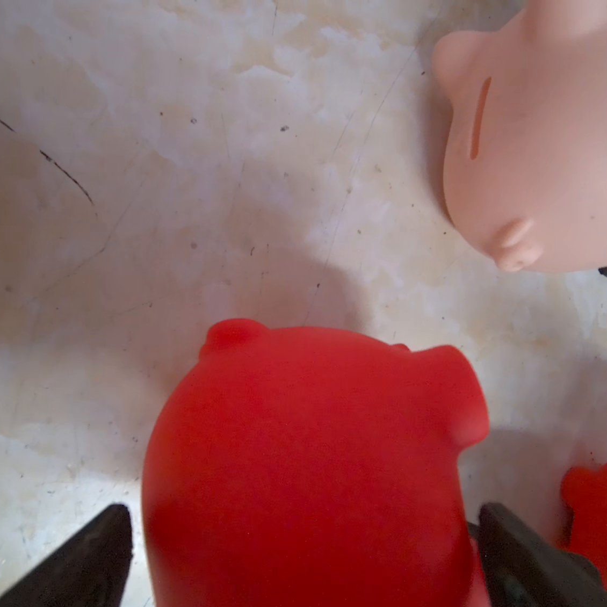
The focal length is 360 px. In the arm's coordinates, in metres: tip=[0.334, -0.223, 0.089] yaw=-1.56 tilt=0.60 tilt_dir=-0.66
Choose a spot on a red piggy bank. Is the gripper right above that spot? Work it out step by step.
Red piggy bank: pixel (309, 542)
Going straight down, the gripper lands at: (301, 524)
Gap right in the image ≈ -0.006 m (as if seen from straight overhead; perspective puts the point's pixel right of the landing spot)
Gap up in the image ≈ 0.008 m (as if seen from straight overhead; perspective puts the point's pixel below the landing spot)
Image right, in the arm's axes = (cos(yaw), sin(yaw)) = (cos(-1.56), sin(-1.56)) = (0.011, -1.000)
Image up, in the arm's axes = (-sin(yaw), cos(yaw)) = (1.000, 0.011)
Move = gap right × image right + gap up × image up = -0.006 × (0.011, -1.000) + 0.008 × (1.000, 0.011) = (0.008, 0.006) m
Target = tip + move = (0.334, -0.223) + (0.008, 0.006) = (0.342, -0.217) m
Length of the move = √(0.008² + 0.006²) = 0.010 m
Lined up (within 0.02 m)? 0.010 < 0.02, so yes
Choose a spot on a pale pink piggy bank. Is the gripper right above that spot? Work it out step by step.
Pale pink piggy bank: pixel (592, 97)
Going straight down, the gripper lands at: (301, 524)
Gap right in the image ≈ 0.105 m
Gap up in the image ≈ 0.122 m
Image right, in the arm's axes = (cos(yaw), sin(yaw)) = (cos(-1.56), sin(-1.56)) = (0.011, -1.000)
Image up, in the arm's axes = (-sin(yaw), cos(yaw)) = (1.000, 0.011)
Move = gap right × image right + gap up × image up = 0.105 × (0.011, -1.000) + 0.122 × (1.000, 0.011) = (0.123, -0.104) m
Target = tip + move = (0.334, -0.223) + (0.123, -0.104) = (0.457, -0.327) m
Length of the move = √(0.123² + (-0.104)²) = 0.161 m
Lined up (within 0.02 m)? 0.161 ≥ 0.02, so no
